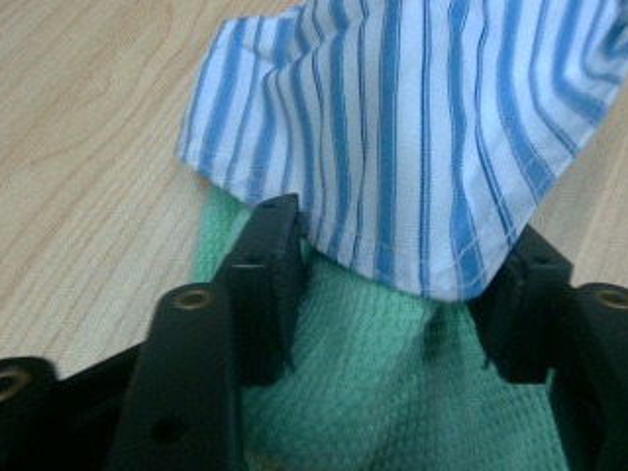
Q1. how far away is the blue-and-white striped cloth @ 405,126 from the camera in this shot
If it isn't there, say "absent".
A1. 8.9 centimetres.

